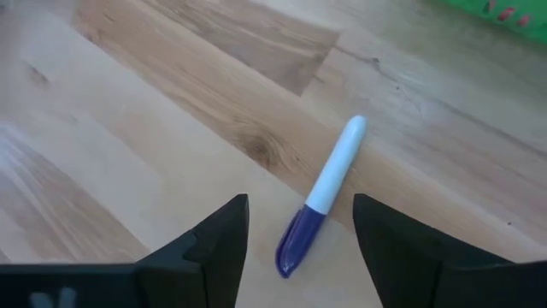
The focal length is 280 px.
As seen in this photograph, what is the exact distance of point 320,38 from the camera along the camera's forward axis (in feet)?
0.498

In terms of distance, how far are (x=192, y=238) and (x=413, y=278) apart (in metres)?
0.056

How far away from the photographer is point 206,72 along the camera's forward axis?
17.2 cm

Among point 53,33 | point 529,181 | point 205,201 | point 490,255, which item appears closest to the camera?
point 490,255

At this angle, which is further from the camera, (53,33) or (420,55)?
(53,33)

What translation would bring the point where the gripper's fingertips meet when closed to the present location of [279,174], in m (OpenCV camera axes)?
(-0.008, -0.008, 0.045)

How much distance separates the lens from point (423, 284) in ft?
0.211

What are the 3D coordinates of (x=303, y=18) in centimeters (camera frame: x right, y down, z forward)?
(1.7, -7.7, 15.5)

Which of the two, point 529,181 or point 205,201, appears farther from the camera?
point 205,201

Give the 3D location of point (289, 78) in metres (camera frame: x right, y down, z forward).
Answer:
(0.008, -0.043, 0.156)

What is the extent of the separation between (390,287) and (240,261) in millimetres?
46

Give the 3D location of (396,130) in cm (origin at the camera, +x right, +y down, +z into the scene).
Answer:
(6.0, -1.2, 13.7)

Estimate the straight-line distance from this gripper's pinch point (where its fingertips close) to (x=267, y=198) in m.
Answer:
0.048

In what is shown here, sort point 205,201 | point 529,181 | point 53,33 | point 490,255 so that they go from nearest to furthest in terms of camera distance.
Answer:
point 490,255
point 529,181
point 205,201
point 53,33

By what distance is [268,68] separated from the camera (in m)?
0.160

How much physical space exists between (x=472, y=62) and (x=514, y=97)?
2.4 cm

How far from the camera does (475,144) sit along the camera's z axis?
127 mm

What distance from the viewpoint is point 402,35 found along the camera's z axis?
13.9 cm

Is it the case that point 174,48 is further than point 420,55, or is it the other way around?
point 174,48

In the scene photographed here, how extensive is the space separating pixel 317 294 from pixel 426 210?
69mm

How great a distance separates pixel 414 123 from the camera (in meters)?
0.135

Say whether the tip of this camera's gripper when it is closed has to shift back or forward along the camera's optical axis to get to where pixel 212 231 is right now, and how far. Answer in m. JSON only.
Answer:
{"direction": "back", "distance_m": 0.035}

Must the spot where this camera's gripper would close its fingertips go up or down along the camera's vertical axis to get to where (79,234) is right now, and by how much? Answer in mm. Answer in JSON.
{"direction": "down", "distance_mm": 38}

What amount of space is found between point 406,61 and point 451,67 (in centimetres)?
2.0

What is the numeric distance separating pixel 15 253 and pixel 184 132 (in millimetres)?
174

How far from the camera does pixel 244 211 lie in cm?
9.5

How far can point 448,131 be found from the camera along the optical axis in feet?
0.427
